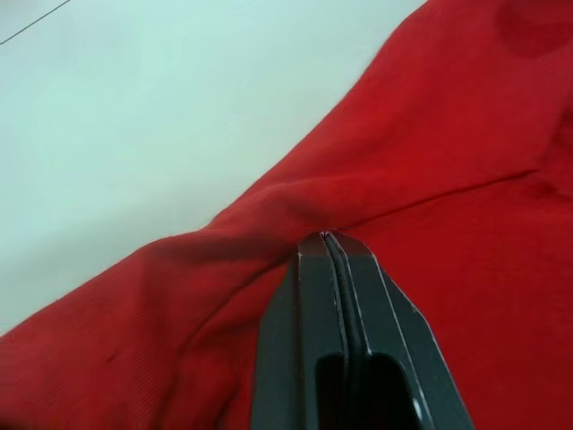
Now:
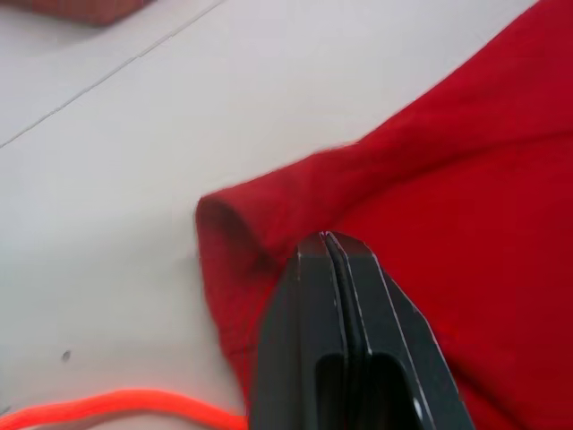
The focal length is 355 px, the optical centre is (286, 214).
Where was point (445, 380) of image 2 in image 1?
on the gripper
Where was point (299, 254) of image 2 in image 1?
on the gripper
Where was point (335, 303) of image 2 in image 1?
on the gripper
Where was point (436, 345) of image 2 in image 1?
on the gripper
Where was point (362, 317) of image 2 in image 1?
on the gripper
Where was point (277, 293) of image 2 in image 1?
on the gripper
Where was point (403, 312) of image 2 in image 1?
on the gripper
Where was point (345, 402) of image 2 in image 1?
on the gripper
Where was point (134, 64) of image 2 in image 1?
out of view
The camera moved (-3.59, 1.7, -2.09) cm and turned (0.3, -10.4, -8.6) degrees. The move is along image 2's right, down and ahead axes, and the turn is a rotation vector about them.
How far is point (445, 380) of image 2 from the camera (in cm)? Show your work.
Match in image 1: it moves with the camera, so can't triangulate
Depth ≈ 5.4 cm
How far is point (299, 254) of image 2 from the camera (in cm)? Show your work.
Match in image 1: it moves with the camera, so can't triangulate
Depth ≈ 7.3 cm
